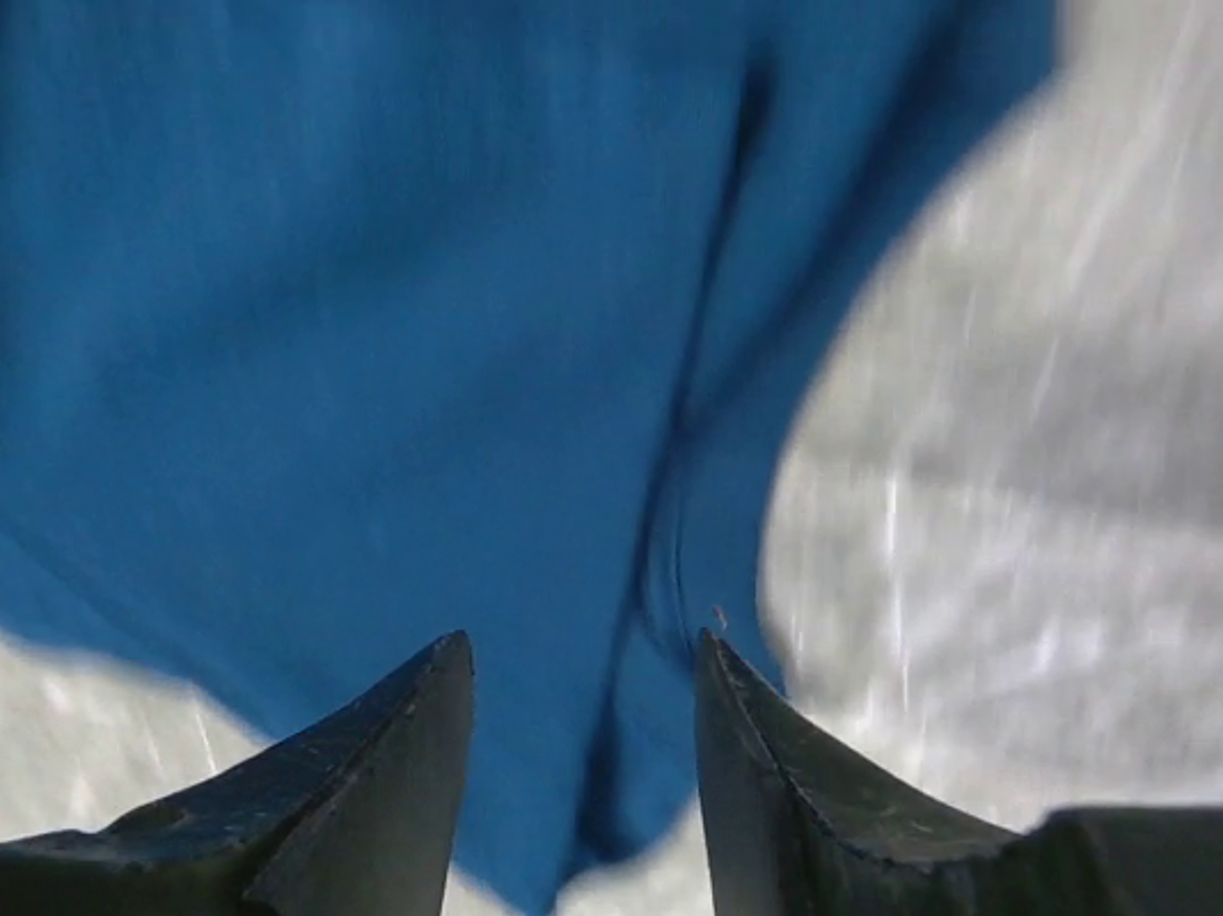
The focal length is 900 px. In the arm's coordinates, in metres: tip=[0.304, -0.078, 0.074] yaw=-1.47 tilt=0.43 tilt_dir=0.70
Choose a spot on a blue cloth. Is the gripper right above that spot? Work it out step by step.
Blue cloth: at (310, 337)
Where the gripper would land: (661, 490)
Gap right in the picture ~ -0.080 m
Gap up in the picture ~ 0.031 m
Picture right, in the arm's axes = (cos(yaw), sin(yaw)) = (cos(-1.47), sin(-1.47)) = (0.101, -0.995)
Picture up, in the arm's axes = (-sin(yaw), cos(yaw)) = (0.995, 0.101)
Move = gap right * picture right + gap up * picture up = -0.080 * (0.101, -0.995) + 0.031 * (0.995, 0.101) = (0.023, 0.083) m
Target = tip + move = (0.304, -0.078) + (0.023, 0.083) = (0.327, 0.005) m
Distance to move = sqrt(0.023**2 + 0.083**2) = 0.086 m
Lined up (within 0.02 m)? 0.086 >= 0.02, so no
